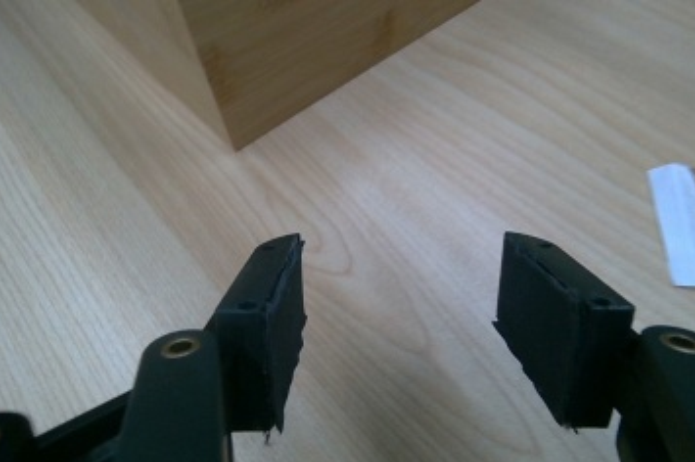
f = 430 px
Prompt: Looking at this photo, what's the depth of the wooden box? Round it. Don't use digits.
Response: Fifteen centimetres

